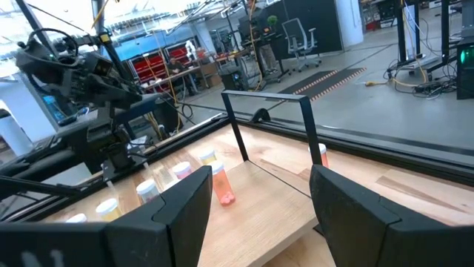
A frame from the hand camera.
Does the white cap located at (x=107, y=206) lie on the left-hand or right-hand side of the gripper? Left
the small red-filled bottle located at (x=221, y=185) relative to the jaws, all three axes please Left by 0.033 m, down by 0.138 m, forward by 0.204 m
Quick check: fingertips to the white cap located at (x=107, y=206), along the approach axis, how far? 0.190 m
